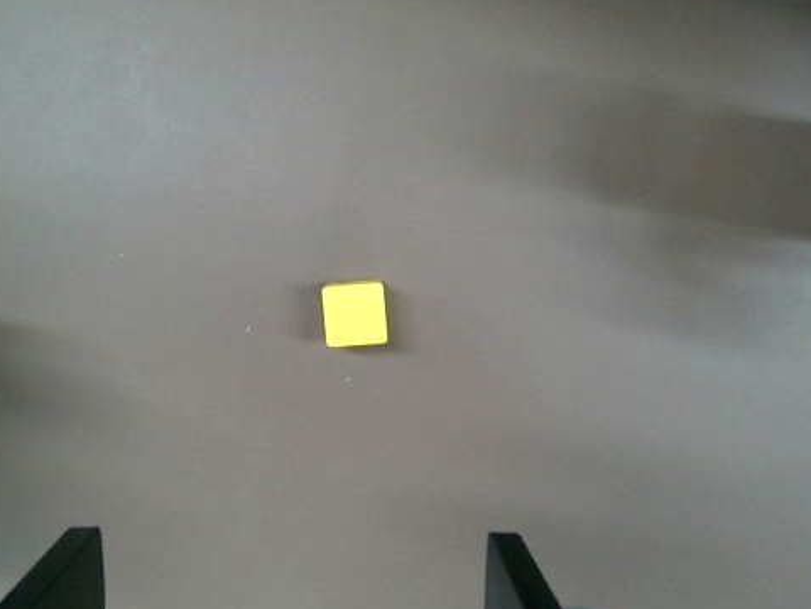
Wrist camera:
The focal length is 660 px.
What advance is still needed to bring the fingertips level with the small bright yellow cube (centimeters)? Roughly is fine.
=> Approx. 37 cm.
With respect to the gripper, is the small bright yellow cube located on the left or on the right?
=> Pretty sure it's right.
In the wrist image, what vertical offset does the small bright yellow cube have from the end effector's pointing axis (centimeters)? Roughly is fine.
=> That's 1 cm up, gripper frame.
